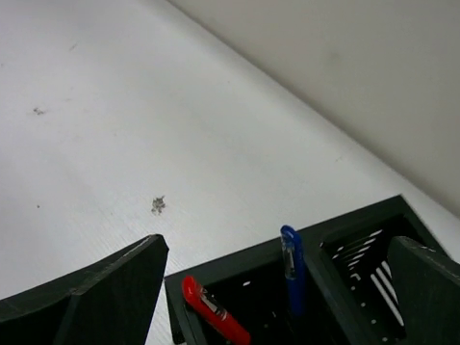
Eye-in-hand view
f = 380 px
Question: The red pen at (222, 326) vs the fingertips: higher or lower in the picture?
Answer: lower

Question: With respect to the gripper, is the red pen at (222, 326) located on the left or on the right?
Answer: left

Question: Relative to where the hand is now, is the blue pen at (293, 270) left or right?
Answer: right

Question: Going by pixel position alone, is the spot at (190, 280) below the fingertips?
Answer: yes

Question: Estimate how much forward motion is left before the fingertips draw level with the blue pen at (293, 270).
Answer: 3.7 centimeters

